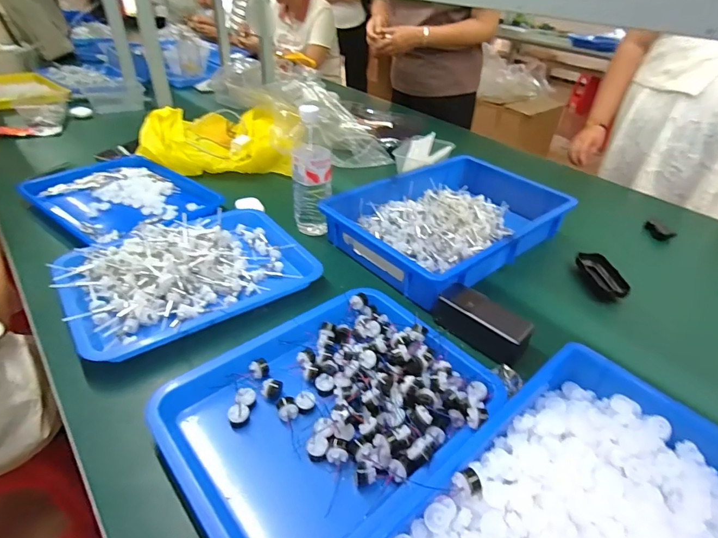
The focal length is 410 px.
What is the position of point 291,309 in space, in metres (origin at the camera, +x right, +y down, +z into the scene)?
(-0.108, 0.065, 0.670)

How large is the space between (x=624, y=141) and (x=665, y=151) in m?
0.130

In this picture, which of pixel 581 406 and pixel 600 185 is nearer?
pixel 581 406

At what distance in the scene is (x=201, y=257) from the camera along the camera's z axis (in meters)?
0.630

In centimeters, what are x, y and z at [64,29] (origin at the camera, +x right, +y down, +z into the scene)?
(-137.1, -112.1, 200.5)

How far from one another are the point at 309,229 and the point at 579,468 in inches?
23.51

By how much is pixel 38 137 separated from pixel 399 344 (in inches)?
46.56

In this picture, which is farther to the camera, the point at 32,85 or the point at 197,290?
the point at 32,85

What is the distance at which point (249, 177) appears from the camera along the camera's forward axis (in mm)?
1045

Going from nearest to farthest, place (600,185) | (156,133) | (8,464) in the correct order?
(8,464) < (156,133) < (600,185)

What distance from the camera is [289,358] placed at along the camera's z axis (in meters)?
0.533

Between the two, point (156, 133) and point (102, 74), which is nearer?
point (156, 133)

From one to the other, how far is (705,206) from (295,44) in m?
1.992

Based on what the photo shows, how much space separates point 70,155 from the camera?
1.211 metres

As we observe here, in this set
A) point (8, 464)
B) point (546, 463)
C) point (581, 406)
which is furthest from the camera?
point (8, 464)

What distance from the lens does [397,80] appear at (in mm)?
1580

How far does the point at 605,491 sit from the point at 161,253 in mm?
623

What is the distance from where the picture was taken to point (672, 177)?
102.8cm

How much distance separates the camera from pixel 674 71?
0.997m

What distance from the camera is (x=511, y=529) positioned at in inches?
13.44

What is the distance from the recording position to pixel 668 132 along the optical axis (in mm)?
994

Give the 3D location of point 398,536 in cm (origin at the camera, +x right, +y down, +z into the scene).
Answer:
(3.2, 21.4, 32.9)

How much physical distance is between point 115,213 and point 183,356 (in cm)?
39.8
